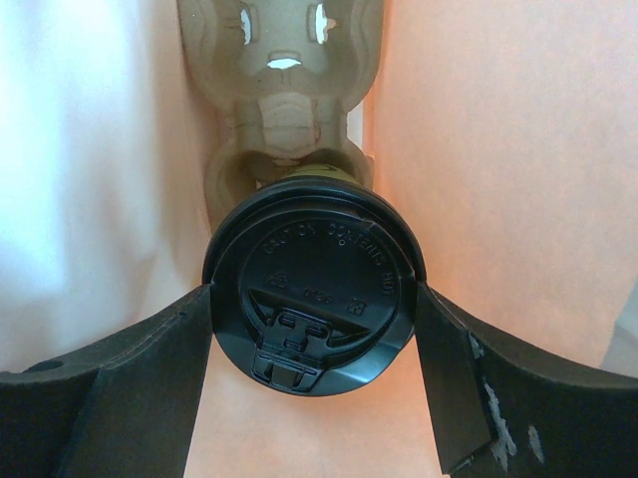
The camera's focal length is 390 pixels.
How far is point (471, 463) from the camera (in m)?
0.093
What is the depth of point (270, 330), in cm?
14.3
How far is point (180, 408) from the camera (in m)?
0.109
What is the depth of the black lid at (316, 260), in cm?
15.0
